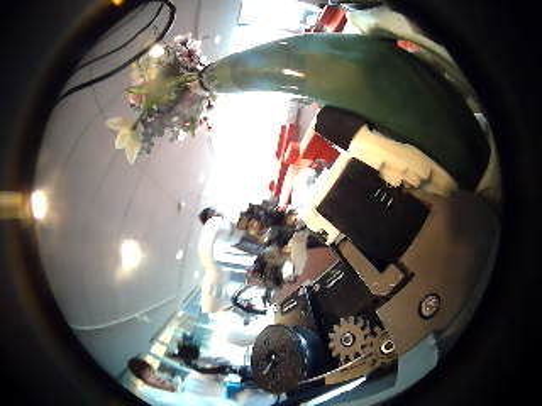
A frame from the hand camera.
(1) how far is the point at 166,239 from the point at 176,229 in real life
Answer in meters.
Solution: 0.37
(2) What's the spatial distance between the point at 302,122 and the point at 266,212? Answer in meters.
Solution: 4.82
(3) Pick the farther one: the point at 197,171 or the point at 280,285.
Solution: point at 197,171
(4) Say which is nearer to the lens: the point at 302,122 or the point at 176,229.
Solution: point at 176,229
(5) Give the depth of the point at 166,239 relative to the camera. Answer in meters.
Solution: 2.05
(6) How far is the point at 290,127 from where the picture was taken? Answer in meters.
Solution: 4.11
